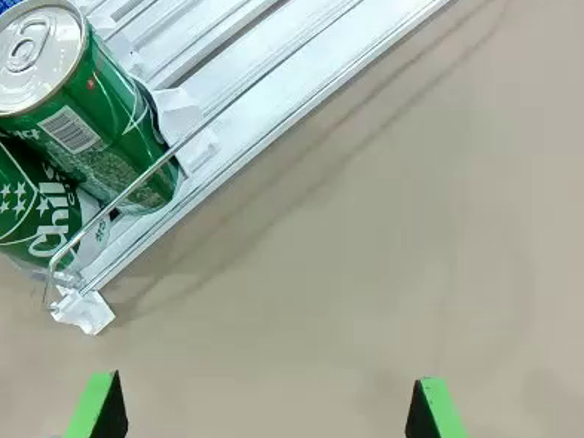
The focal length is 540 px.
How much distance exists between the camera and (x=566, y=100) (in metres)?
0.293

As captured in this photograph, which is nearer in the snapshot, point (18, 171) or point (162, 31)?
point (18, 171)

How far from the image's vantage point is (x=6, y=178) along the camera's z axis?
0.189 m

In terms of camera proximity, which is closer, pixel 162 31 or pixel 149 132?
pixel 149 132

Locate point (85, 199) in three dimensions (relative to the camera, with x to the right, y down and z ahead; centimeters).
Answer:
(-10.4, -1.0, 25.6)

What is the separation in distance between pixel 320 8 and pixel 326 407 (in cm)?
23.7

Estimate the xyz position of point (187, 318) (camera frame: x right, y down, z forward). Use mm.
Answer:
(-56, 54, 281)

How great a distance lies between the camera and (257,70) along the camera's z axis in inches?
12.07

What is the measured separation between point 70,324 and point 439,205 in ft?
0.718

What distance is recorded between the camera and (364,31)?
1.026ft

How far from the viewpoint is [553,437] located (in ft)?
0.800

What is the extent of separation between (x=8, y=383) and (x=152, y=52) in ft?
0.744

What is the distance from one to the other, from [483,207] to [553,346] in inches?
3.34

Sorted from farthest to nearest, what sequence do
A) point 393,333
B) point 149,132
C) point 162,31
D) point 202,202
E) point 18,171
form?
point 162,31, point 202,202, point 393,333, point 149,132, point 18,171

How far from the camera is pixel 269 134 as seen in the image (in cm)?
29.9

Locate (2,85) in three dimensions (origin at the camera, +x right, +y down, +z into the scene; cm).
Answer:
(-10.4, -4.9, 16.9)

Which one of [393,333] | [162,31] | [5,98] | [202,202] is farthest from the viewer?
[162,31]

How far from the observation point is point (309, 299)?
0.910 ft

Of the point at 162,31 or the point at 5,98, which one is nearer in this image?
the point at 5,98

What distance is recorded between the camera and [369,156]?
29.5 centimetres

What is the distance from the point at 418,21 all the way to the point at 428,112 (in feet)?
0.203

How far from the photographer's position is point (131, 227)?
0.951 feet
